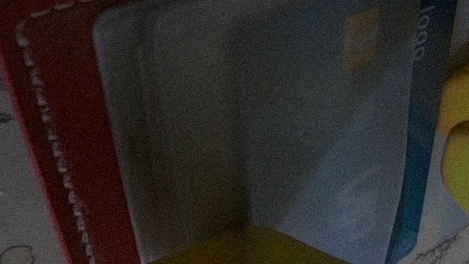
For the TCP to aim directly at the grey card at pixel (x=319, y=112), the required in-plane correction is 0.5 inches to the right and 1.0 inches up.
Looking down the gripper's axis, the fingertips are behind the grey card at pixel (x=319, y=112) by 0.4 inches.
